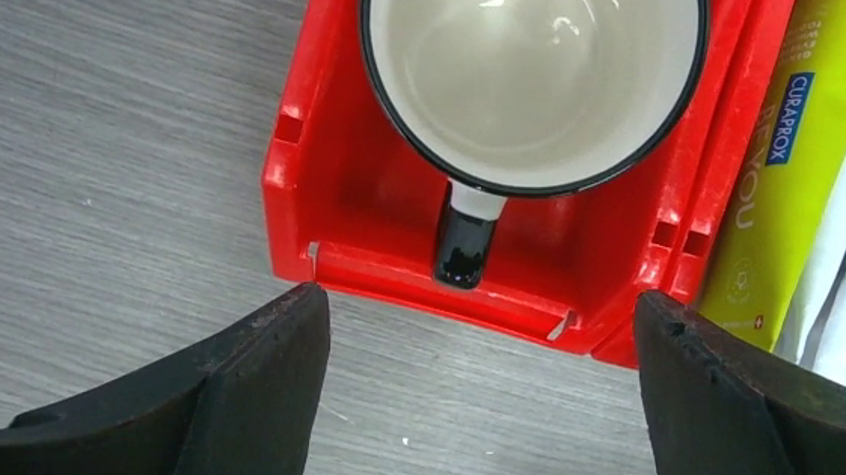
Q1. In this image, how far are the gripper's fingertips from the yellow-green toothpaste tube?
A1. Right now, the yellow-green toothpaste tube is 10.9 centimetres from the gripper tips.

Q2. what depth is the white enamel mug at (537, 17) at
A2. The depth at the white enamel mug is 16.2 centimetres.

Q3. How big is the sideways gap from the hand to the white enamel mug, and which way?
A3. The lateral offset of the white enamel mug from the gripper fingertips is 1.4 centimetres right.

